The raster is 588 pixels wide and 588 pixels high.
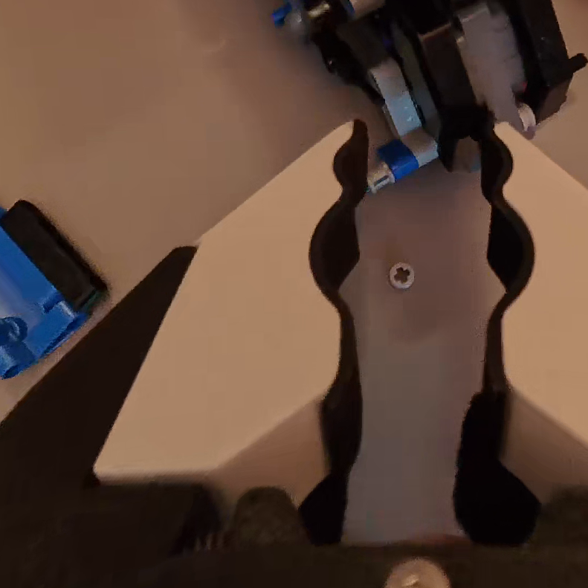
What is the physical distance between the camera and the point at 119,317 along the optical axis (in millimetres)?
89

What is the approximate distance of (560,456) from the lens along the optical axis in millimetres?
67

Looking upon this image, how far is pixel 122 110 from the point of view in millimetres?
205

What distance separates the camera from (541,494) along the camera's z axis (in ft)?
0.251

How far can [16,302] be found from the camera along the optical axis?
0.199 meters

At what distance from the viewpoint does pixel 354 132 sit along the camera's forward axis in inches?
4.70

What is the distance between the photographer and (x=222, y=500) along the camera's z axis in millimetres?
71

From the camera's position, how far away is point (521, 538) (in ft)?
0.552

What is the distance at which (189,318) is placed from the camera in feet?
0.286

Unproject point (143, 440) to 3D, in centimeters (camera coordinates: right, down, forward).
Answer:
(-1.5, 1.5, 7.4)
